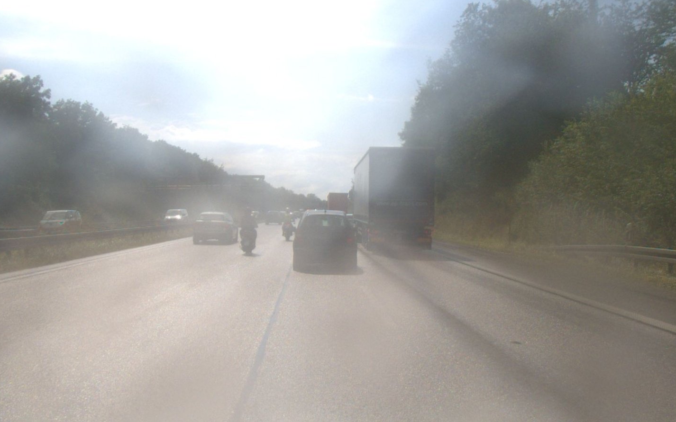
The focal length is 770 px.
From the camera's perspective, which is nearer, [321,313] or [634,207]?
[321,313]

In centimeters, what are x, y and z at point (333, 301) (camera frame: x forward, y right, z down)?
(1305, -8, 147)

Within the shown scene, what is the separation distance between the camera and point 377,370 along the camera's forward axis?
24.1 ft

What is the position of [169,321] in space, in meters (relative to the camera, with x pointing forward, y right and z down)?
(10.85, -2.39, 1.50)

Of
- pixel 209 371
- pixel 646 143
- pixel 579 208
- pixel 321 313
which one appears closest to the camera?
pixel 209 371

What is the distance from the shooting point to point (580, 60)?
5339 cm

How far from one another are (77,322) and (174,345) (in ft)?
7.19

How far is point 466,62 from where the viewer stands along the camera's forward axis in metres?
62.7

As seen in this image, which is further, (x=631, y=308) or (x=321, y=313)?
(x=631, y=308)

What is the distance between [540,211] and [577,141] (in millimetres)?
5299

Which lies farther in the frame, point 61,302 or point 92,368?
point 61,302

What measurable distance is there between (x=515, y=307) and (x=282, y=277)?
7010 mm

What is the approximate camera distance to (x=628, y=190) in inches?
1071

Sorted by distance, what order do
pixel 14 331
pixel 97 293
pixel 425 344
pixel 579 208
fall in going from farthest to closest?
pixel 579 208
pixel 97 293
pixel 14 331
pixel 425 344

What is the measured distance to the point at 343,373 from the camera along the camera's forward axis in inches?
288

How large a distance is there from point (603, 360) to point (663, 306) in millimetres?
5643

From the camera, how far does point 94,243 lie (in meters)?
27.0

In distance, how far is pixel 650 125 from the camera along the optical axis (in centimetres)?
2818

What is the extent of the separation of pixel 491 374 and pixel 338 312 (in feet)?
16.5

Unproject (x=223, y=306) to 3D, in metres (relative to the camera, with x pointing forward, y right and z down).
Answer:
(12.09, -1.81, 1.44)

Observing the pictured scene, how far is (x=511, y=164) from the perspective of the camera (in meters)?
59.4

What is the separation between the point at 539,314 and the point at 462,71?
53896 millimetres

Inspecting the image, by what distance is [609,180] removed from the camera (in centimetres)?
2979
